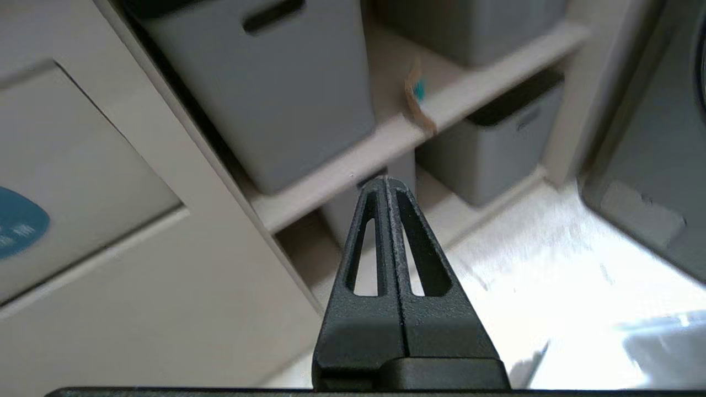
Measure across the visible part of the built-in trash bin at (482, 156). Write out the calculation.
True size ≈ 33.6 cm
Edge pixels: (441, 182), (558, 110)
Size in pixels = √((558 - 441)² + (182 - 110)²) = 137 px
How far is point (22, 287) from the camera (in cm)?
40.8
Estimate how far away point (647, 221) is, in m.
0.803
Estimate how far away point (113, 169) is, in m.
0.375
